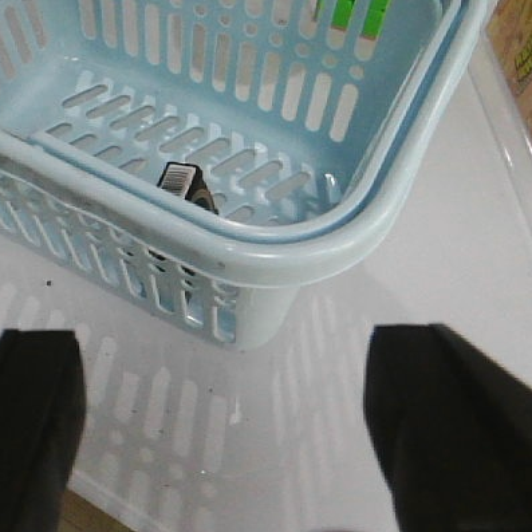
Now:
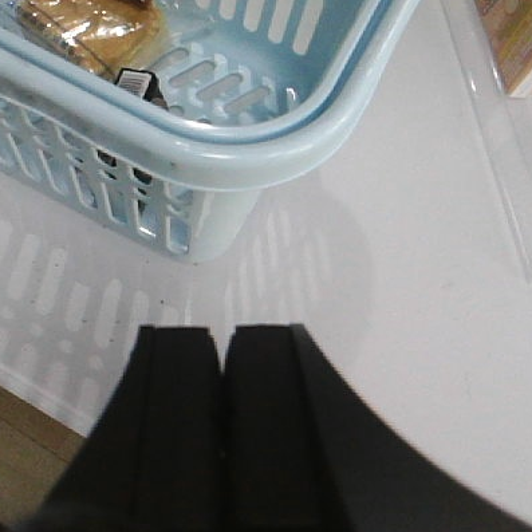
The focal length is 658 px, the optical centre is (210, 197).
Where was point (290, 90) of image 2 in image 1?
[329, 175]
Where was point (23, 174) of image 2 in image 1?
[75, 266]
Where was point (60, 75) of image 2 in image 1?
[115, 183]
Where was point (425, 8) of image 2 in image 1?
[458, 91]
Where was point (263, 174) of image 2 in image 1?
[308, 272]
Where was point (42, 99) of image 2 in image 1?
[98, 206]
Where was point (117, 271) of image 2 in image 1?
[165, 359]
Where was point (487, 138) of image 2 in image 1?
[530, 217]
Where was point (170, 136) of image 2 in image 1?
[218, 237]
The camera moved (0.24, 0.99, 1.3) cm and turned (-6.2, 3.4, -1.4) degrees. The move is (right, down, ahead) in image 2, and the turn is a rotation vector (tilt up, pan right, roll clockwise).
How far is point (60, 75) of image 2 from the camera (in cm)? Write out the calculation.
Match in image 1: (115, 183)
Lens distortion: small
Corrected for the turn = (115, 183) rotated by (6.2, -3.4, 1.4) degrees = (75, 108)
Parallax in y = 108 - 75 = 33 px
Pixels from centre = 108 - 197 = -89 px
Depth = (focal length * move down - pixels from centre * move ahead) / parallax = (658 * 0.99 - (-89) * 1.3) / 33 = (651.42 - (-115.7)) / 33 = 767.12 / 33 = 23.2 cm
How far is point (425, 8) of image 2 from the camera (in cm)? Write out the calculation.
Match in image 1: (458, 91)
Lens distortion: small
Corrected for the turn = (458, 91) rotated by (6.2, -3.4, 1.4) degrees = (423, 25)
Parallax in y = 25 - 8 = 17 px
Pixels from centre = 25 - 197 = -172 px
Depth = (focal length * move down - pixels from centre * move ahead) / parallax = (658 * 0.99 - (-172) * 1.3) / 17 = (651.42 - (-223.6)) / 17 = 875.02 / 17 = 51.5 cm
